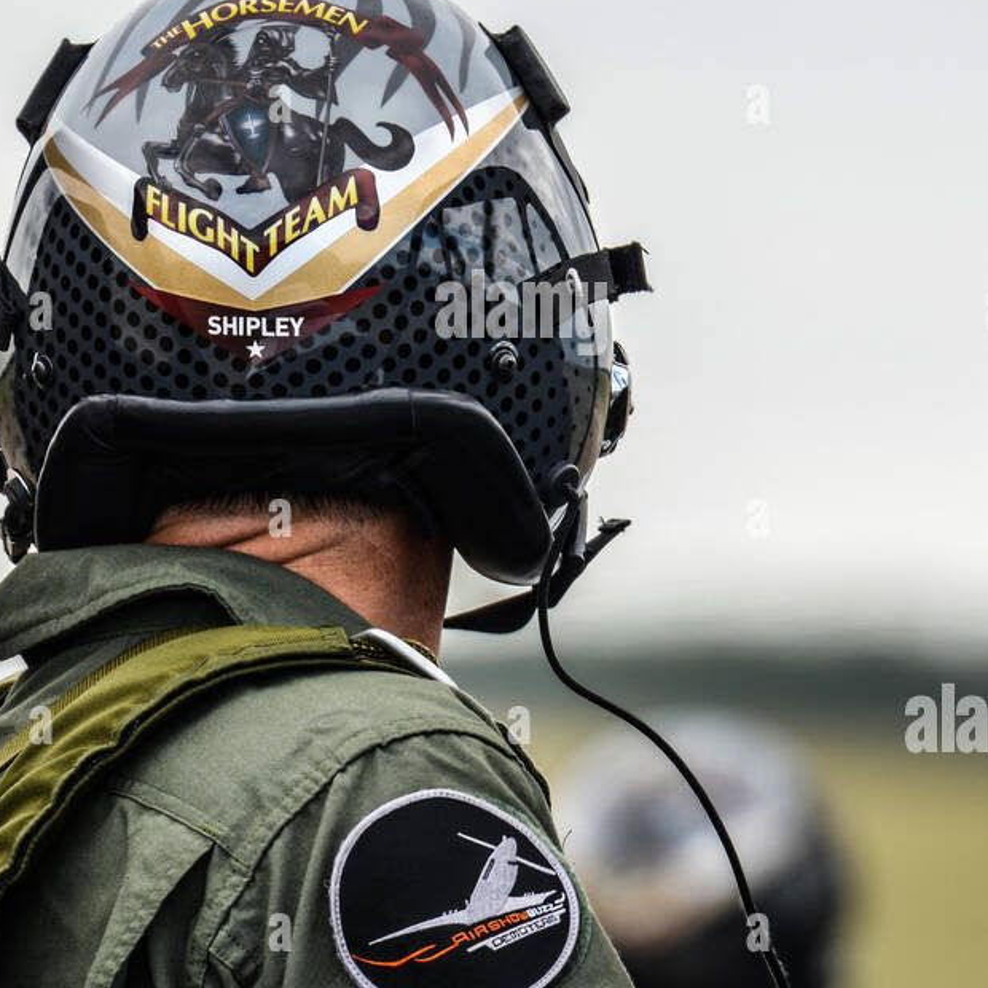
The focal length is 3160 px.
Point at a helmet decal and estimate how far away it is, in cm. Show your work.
Location: (271, 147)
Edges: (67, 195), (520, 93)
Span in pixels = √((520 − 67)² + (195 − 93)²) = 464 px
Actual span ≈ 20.1 cm
Depth = focal length × actual span ÷ span in pixels = 3160 × 20.1 ÷ 464 = 136.9 cm
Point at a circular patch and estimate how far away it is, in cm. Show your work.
Location: (450, 905)
Edges: (333, 866), (572, 948)
Span in pixels = √((572 − 333)² + (948 − 866)²) = 253 px
Actual span ≈ 9.3 cm
Depth = focal length × actual span ÷ span in pixels = 3160 × 9.3 ÷ 253 = 116.2 cm
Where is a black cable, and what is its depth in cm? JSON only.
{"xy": [687, 780], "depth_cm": 140.9}
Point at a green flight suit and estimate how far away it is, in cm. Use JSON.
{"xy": [239, 888], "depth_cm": 118.2}
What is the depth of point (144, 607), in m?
1.313
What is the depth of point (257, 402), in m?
1.334
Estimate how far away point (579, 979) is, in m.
1.170
